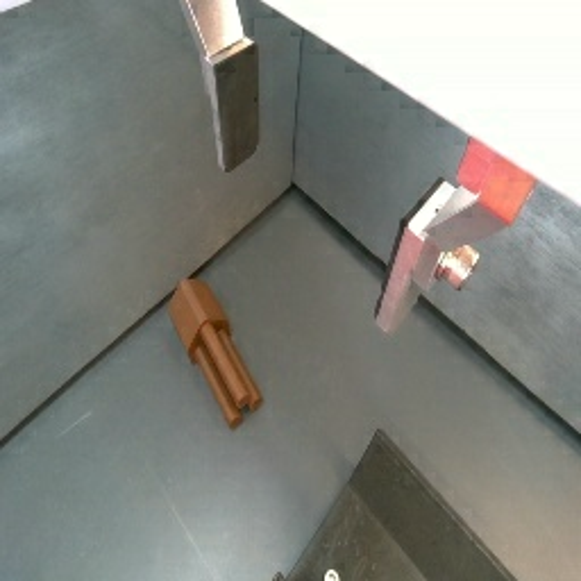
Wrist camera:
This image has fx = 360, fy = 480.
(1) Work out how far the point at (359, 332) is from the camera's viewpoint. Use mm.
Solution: 329 millimetres.
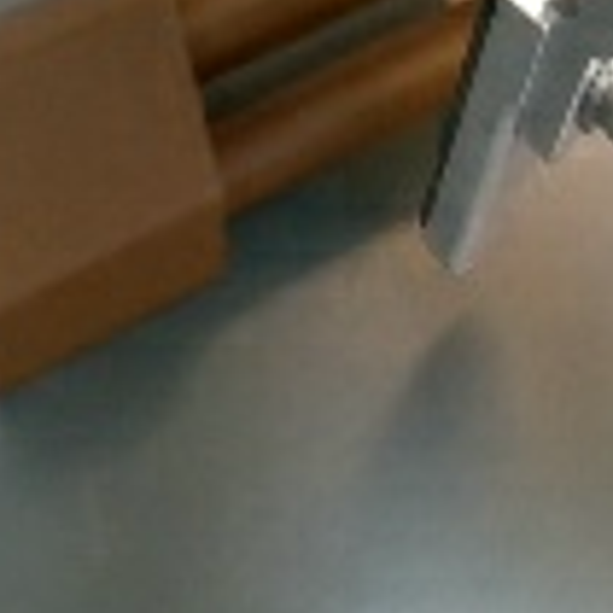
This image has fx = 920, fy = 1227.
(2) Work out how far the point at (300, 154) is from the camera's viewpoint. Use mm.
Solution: 144 millimetres.
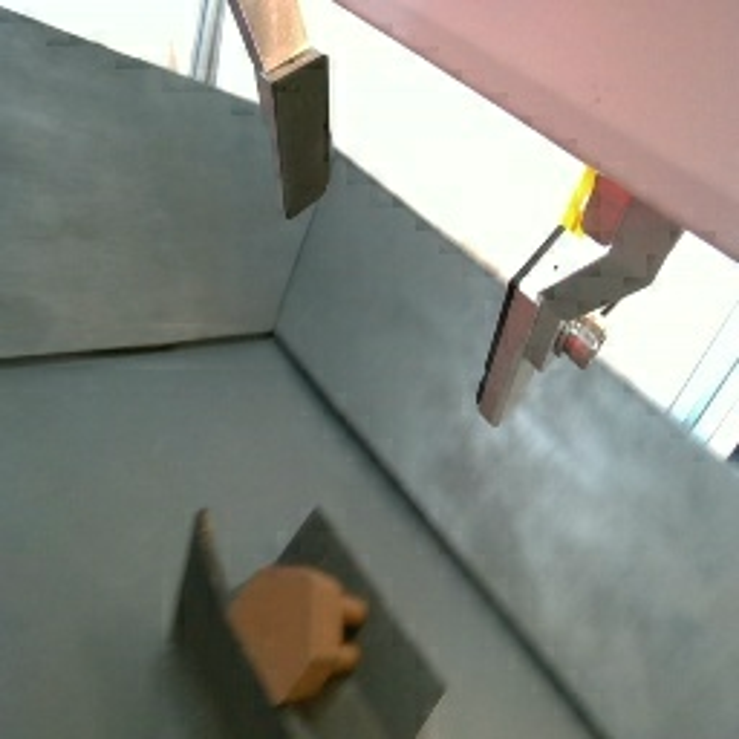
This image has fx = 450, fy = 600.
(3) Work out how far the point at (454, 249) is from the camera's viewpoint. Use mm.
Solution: 514 millimetres.
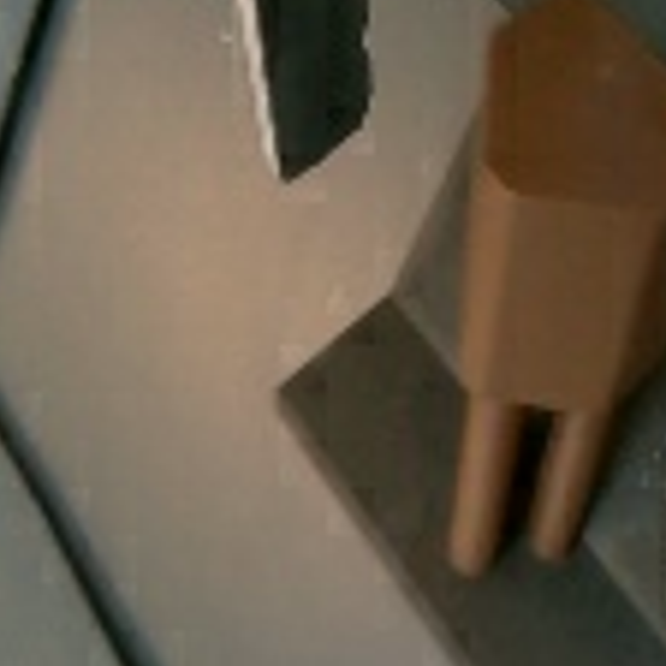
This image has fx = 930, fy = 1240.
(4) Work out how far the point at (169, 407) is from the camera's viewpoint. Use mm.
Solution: 329 millimetres.
